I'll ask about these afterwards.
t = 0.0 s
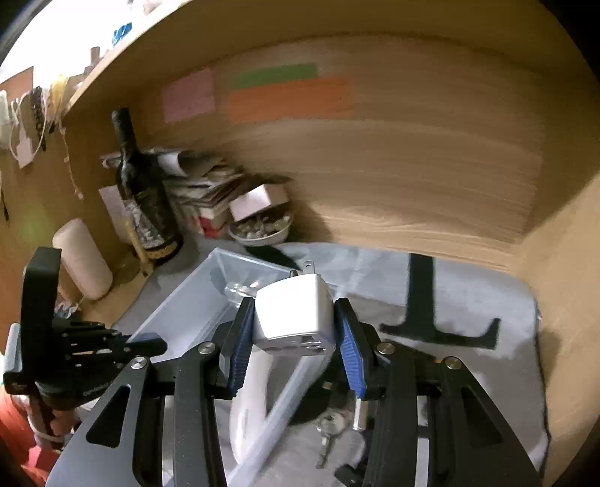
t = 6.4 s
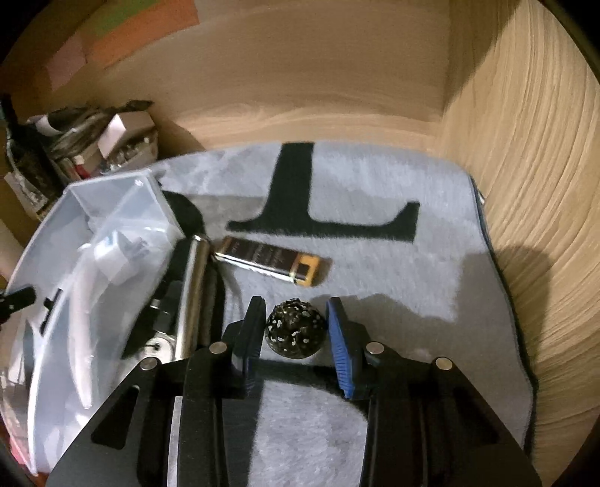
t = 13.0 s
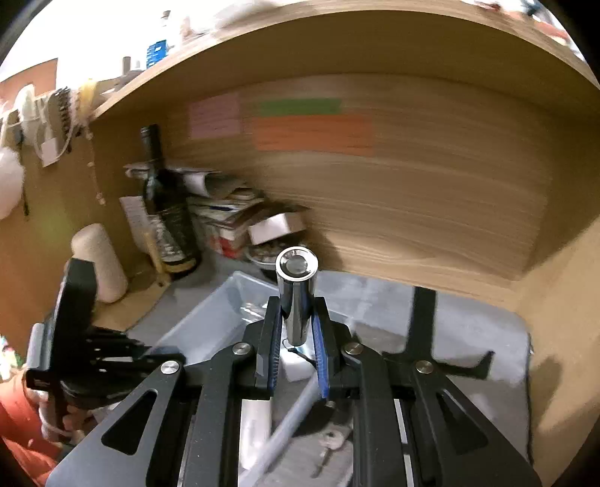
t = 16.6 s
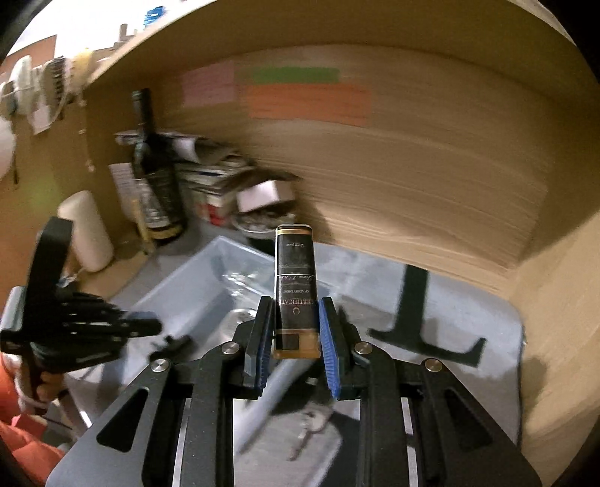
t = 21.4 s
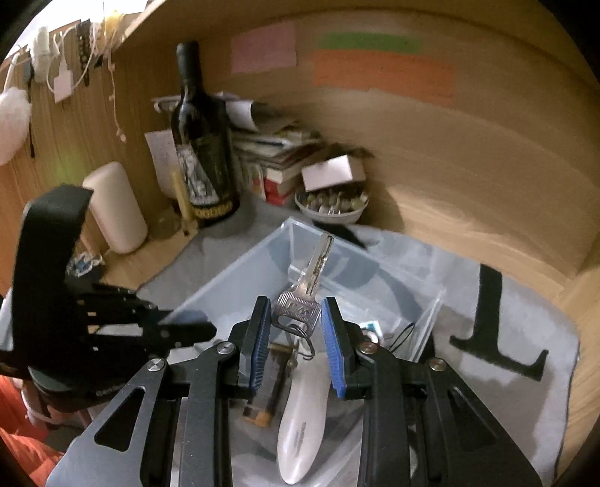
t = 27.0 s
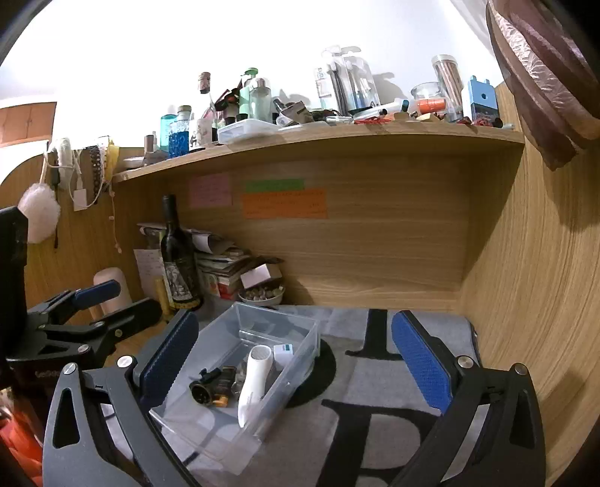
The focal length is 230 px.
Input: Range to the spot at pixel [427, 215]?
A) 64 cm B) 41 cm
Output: B
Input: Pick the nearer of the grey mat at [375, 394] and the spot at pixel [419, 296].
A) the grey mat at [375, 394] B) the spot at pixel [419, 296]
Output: A
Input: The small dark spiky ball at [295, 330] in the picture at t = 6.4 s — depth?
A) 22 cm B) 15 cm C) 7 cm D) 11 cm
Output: D
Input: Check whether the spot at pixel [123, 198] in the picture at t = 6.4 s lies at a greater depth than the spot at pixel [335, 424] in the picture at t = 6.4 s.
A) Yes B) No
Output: A
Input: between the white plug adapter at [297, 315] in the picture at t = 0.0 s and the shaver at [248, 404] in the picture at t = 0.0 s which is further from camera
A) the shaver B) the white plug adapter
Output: A
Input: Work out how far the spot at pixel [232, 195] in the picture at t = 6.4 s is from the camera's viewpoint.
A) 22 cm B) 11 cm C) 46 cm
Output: A
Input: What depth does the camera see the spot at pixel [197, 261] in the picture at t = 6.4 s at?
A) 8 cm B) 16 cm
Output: B
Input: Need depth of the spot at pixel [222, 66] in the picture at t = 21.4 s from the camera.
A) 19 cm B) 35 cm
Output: B
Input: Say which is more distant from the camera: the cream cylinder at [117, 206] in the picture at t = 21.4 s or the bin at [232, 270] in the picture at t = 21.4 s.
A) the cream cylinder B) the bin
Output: A
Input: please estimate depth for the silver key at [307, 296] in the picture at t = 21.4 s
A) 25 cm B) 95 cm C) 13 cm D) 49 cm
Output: C
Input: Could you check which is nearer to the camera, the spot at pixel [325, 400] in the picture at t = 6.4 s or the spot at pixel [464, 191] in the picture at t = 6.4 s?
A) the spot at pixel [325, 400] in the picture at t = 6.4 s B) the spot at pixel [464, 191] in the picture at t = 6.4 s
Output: A
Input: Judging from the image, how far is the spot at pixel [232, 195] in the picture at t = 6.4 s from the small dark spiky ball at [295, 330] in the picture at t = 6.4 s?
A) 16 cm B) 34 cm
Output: A
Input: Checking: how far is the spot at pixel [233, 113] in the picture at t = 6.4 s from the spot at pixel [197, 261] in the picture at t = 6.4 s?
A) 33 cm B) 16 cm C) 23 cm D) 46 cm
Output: C
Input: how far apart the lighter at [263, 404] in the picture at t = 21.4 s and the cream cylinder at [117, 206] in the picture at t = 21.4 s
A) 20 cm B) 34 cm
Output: B
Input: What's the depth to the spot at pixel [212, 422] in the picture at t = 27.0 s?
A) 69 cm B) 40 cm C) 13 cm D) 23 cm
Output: D
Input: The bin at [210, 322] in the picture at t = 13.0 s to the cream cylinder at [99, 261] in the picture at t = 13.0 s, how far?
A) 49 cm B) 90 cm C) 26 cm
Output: C
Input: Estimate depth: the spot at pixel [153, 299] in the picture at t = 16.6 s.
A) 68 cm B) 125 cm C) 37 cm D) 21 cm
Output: D
